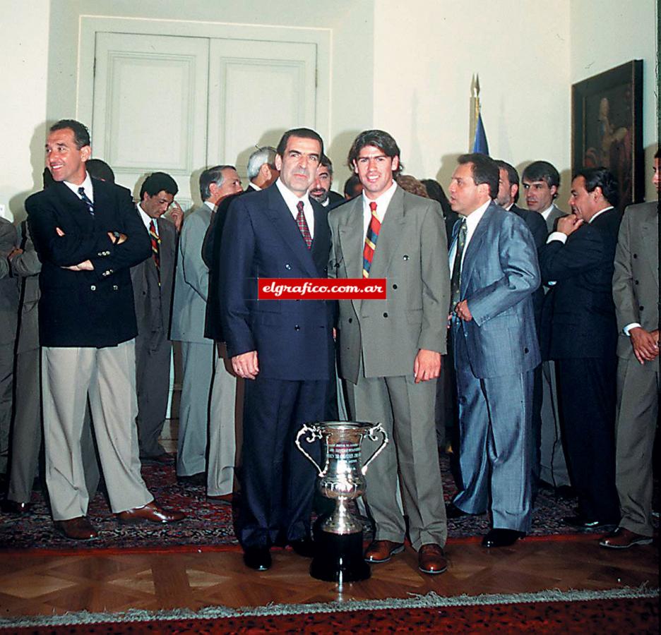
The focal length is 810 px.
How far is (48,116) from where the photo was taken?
5.32 metres

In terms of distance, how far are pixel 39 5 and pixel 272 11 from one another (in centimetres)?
169

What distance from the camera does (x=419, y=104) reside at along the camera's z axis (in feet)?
18.9

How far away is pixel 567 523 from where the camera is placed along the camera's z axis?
11.1 ft

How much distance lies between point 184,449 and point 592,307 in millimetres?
2065

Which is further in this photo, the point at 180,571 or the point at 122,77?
the point at 122,77

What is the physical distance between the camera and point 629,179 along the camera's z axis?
511 centimetres

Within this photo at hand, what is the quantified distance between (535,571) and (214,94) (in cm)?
468

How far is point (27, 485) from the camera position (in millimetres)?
3523

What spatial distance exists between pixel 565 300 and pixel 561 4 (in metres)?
3.32

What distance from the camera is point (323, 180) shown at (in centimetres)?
406

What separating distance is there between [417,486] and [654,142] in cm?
309

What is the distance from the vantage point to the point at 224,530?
326cm

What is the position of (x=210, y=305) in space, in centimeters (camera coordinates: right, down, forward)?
(-54, -5, 360)

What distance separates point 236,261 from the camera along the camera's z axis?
9.22ft

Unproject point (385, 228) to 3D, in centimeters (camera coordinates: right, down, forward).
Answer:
(19, -31, 287)

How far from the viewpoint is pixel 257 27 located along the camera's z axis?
636cm

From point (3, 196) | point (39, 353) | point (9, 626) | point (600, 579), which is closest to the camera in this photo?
point (9, 626)

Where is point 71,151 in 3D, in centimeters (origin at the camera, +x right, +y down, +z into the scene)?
(-99, -64, 310)

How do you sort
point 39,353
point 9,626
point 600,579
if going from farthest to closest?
1. point 39,353
2. point 600,579
3. point 9,626

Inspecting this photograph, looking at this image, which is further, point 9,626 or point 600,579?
point 600,579

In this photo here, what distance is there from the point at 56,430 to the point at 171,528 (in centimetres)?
60

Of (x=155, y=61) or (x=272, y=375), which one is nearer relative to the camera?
(x=272, y=375)
